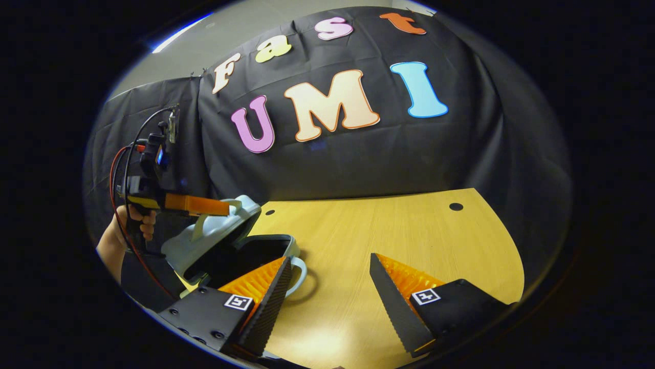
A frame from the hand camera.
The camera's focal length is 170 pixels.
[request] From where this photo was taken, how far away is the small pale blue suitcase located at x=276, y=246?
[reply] ~45.5 cm.
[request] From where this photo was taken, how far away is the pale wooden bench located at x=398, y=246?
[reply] ~40.9 cm.
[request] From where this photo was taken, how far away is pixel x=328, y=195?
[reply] ~79.8 cm.
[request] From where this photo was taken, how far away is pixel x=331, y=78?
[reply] ~56.5 cm.
